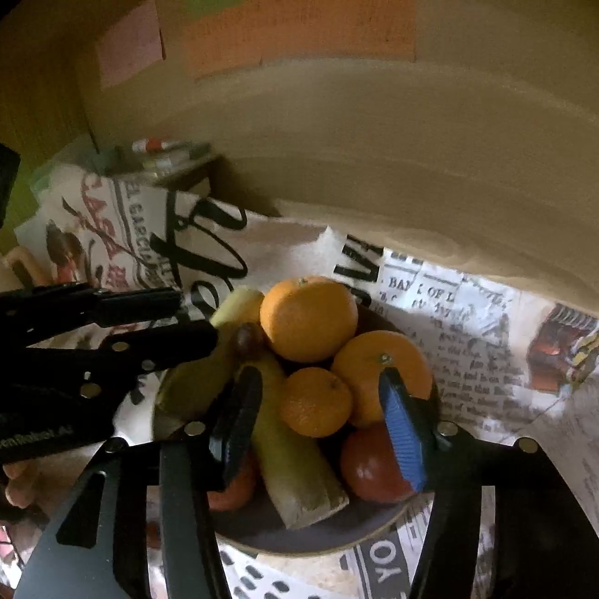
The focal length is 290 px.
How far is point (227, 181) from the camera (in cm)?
27.1
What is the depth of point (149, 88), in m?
0.204
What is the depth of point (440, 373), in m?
0.209
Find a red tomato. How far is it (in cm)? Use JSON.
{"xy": [370, 466], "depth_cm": 12.0}
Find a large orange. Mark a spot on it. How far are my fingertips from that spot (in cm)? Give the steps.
Where the fingertips would meet: at (320, 384), depth ≈ 12.9 cm
Large orange: at (309, 317), depth ≈ 17.4 cm
Ahead = object depth - fingertip depth = 17.4 - 12.9 = 4.5 cm
Right of the fingertips ≈ -0.7 cm
Down from the fingertips ≈ -2.9 cm
Total distance = √(ahead² + right² + down²) = √(4.5² + (-0.7)² + (-2.9)²) = 5.4 cm
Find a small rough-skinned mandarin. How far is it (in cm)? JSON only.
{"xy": [315, 402], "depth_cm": 13.3}
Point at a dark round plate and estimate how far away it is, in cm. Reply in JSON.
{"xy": [326, 537], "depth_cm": 11.7}
